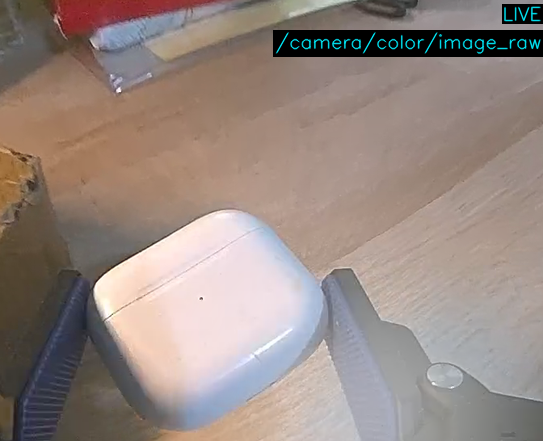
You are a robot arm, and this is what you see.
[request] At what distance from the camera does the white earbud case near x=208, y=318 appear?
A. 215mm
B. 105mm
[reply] B
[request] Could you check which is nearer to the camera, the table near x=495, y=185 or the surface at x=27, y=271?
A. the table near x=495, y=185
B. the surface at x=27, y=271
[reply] B
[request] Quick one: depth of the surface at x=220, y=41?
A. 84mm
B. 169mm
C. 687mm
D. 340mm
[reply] D
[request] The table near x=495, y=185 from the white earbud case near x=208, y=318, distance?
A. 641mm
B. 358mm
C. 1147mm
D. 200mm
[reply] D
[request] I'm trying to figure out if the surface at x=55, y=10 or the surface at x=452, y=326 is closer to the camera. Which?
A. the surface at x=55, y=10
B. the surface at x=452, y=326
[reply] B
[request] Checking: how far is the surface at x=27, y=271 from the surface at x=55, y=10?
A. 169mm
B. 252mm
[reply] B
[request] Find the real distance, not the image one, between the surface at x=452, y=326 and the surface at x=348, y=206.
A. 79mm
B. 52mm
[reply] A
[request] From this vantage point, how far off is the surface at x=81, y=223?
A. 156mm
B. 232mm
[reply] B
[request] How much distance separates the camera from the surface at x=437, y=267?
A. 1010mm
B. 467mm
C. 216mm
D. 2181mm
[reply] C
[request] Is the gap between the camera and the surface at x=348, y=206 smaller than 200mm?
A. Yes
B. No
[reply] B
